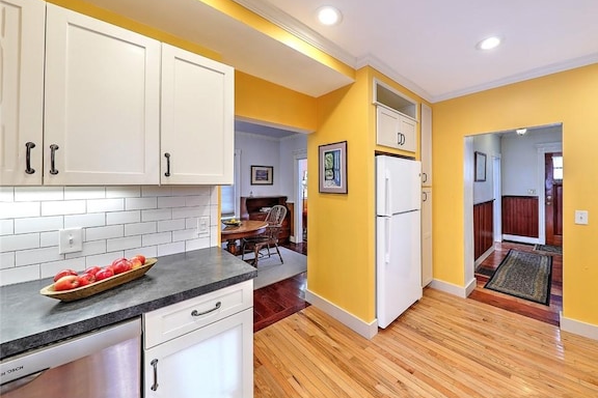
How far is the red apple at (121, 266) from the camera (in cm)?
107.9
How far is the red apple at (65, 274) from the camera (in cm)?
97.9
